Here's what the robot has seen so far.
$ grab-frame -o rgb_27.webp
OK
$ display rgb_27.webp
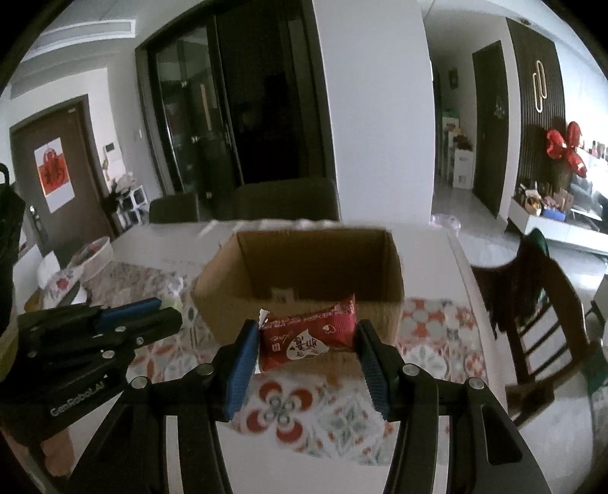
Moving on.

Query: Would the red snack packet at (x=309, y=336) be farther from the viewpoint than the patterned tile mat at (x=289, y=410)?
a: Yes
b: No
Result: b
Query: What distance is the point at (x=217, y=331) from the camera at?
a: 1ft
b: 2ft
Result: a
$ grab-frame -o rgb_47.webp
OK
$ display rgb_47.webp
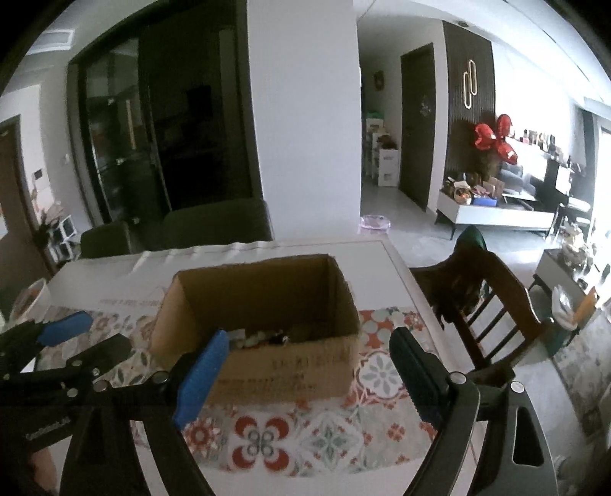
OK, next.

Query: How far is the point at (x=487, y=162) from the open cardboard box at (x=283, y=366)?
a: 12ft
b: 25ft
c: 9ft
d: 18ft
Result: c
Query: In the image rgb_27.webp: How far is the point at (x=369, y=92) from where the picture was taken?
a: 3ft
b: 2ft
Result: a
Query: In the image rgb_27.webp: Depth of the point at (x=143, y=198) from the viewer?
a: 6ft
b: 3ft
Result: a
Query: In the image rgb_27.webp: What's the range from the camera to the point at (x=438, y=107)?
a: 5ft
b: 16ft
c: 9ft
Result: c
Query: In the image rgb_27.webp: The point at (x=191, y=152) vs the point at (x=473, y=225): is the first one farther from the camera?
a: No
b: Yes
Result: a
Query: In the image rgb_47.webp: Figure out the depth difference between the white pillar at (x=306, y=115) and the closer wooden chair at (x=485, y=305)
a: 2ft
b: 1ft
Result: a
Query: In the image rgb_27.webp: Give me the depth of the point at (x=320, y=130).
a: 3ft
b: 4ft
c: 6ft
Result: b
